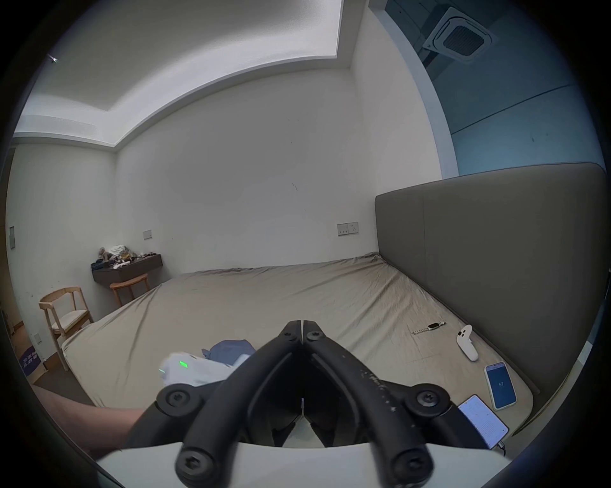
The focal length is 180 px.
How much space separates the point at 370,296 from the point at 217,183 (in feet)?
4.971

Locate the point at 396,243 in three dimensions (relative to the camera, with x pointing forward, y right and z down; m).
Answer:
(1.047, 0.568, -0.008)

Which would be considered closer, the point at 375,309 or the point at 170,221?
the point at 375,309

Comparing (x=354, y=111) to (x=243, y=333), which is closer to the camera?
(x=243, y=333)

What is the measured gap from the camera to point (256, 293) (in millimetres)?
1029

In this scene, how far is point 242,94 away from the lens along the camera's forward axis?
4.223 ft

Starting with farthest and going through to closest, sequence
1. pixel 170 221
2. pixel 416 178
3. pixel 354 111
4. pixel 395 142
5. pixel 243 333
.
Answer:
pixel 170 221 → pixel 354 111 → pixel 395 142 → pixel 416 178 → pixel 243 333

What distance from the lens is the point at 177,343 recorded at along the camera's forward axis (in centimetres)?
54.5

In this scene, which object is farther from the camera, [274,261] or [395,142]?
[274,261]

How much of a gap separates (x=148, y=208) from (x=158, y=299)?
123.1 centimetres

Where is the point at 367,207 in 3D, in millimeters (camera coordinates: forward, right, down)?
(1424, 509, -309)

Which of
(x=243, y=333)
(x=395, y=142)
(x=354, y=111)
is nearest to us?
(x=243, y=333)

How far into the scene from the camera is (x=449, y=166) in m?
0.565

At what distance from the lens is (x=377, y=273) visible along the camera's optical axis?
108.4cm

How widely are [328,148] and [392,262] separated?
1.027 m

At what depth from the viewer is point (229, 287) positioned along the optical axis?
1157 millimetres

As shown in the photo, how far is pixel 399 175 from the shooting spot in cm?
97.1

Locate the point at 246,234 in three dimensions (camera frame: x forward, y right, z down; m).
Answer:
(1.521, -0.517, -0.084)

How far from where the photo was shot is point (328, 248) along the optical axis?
1.504m

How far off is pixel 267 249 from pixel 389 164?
46.11 inches

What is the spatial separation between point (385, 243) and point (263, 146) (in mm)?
1270

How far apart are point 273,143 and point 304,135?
0.897ft

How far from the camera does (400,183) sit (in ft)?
3.246
